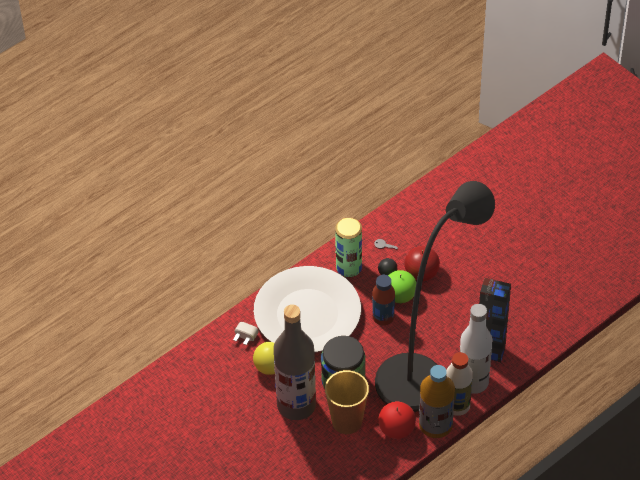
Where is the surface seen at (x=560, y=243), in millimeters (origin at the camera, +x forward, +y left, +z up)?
(4111, -493, -7)

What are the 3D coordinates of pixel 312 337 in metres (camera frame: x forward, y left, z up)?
(3.970, 0.015, -0.193)

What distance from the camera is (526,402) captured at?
475.8 cm

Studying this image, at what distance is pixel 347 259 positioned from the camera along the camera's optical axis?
13.175 ft

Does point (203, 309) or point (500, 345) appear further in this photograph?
point (203, 309)

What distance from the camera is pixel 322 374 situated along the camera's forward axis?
152.19 inches

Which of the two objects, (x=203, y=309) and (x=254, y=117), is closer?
(x=203, y=309)

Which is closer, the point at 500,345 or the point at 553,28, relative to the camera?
the point at 500,345

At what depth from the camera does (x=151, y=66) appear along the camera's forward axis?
5.46 metres

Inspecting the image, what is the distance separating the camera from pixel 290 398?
379.7cm

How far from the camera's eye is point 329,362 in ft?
12.51

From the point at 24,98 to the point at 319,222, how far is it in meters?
0.91

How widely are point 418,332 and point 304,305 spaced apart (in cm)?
23.6

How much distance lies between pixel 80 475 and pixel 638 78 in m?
1.53

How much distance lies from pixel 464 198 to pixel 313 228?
4.724 ft

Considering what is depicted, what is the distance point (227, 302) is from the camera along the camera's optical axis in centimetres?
495.9

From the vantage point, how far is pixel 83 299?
4.97m

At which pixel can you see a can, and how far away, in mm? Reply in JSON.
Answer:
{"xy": [348, 247], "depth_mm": 3985}
